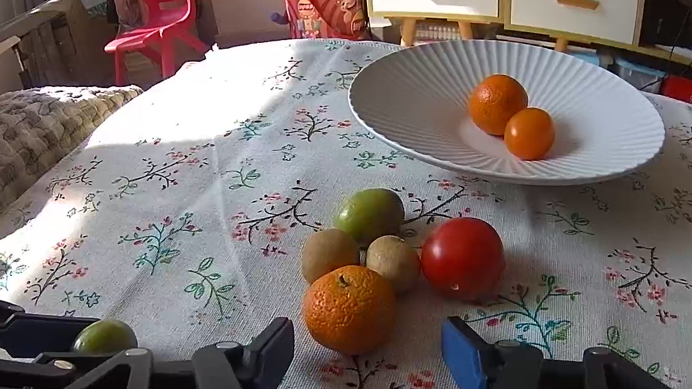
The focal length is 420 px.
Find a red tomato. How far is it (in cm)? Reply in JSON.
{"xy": [463, 259], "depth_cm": 16.5}
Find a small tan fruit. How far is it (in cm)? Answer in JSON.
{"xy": [392, 256], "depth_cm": 17.5}
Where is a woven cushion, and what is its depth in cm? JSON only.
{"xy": [14, 136], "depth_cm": 28.9}
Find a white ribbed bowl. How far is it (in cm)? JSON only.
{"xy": [411, 98], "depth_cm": 28.3}
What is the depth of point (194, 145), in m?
0.302
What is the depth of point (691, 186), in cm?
23.0
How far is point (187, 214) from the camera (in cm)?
23.2
